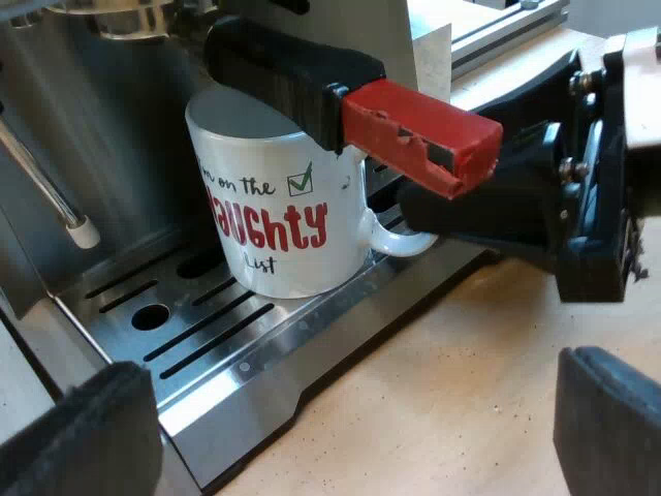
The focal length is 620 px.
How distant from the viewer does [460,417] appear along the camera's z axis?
1.077 feet

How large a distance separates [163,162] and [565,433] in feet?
0.956

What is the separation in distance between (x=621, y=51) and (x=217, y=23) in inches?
5.74

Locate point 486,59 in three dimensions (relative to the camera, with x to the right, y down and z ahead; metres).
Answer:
(0.151, -0.208, 0.642)

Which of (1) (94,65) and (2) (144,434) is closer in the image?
(2) (144,434)

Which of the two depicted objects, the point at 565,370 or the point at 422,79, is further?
the point at 422,79

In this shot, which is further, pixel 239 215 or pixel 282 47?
pixel 239 215

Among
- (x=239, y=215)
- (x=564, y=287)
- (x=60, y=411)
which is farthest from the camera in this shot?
(x=239, y=215)

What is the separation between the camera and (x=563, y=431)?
11.6 centimetres

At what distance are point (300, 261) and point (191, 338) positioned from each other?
6.6cm

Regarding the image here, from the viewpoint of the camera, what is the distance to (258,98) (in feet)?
0.725

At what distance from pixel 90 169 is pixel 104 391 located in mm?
253

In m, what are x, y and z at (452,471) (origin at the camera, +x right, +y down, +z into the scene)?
(0.055, 0.101, 0.306)

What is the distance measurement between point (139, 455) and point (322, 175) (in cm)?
18.7

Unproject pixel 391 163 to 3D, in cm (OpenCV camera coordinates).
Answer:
(1.6, -2.9, 18.4)

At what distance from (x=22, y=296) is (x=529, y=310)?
28.8 centimetres

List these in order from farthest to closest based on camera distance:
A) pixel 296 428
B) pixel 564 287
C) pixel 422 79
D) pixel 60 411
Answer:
pixel 422 79 → pixel 296 428 → pixel 564 287 → pixel 60 411

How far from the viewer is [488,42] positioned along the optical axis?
0.631m

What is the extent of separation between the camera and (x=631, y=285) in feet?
1.281

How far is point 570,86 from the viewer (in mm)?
263

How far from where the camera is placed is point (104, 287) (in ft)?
1.139

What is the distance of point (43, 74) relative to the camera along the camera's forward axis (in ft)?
0.963

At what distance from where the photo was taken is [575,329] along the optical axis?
14.47 inches
